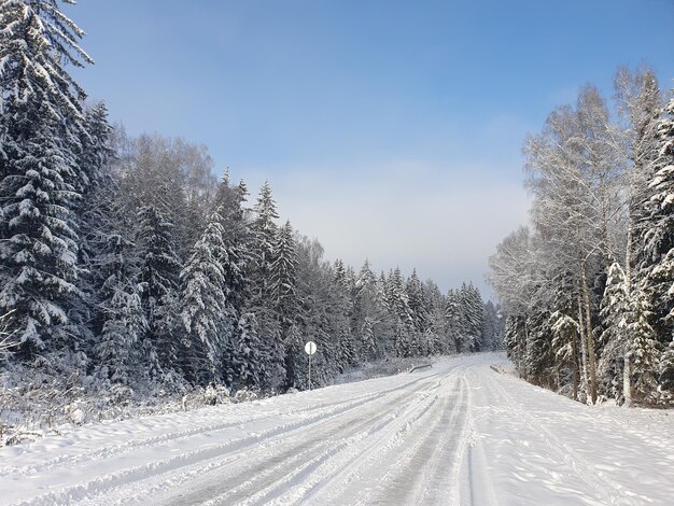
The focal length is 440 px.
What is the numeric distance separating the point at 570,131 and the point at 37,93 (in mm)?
21129

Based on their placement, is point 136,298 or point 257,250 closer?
point 136,298

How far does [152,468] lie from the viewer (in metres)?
5.45

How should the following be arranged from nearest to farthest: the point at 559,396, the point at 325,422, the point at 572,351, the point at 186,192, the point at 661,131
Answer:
the point at 325,422 → the point at 661,131 → the point at 559,396 → the point at 572,351 → the point at 186,192

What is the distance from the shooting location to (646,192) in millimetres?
16000

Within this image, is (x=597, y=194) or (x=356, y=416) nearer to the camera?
(x=356, y=416)

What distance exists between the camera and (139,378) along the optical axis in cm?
2228

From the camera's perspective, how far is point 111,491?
15.3 ft

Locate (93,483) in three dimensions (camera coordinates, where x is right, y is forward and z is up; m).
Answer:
(-2.66, 4.76, -2.51)

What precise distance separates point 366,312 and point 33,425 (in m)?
58.3

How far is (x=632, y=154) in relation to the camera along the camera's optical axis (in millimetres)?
15867

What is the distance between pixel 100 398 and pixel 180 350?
14167mm

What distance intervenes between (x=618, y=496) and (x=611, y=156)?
14542mm

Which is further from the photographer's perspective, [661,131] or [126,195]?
[126,195]

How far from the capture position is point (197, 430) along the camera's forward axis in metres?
7.77

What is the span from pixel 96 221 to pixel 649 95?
2645cm

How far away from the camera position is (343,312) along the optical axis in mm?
55656

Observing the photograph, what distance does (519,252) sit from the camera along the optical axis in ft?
96.5

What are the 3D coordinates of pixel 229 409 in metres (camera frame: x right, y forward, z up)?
(-2.69, 10.98, -3.94)

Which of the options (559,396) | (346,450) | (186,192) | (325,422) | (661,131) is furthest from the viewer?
(186,192)

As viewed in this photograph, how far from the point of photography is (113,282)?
73.6ft

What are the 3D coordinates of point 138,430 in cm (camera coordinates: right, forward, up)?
(-345, 758, -307)

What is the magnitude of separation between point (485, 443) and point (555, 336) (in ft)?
71.9
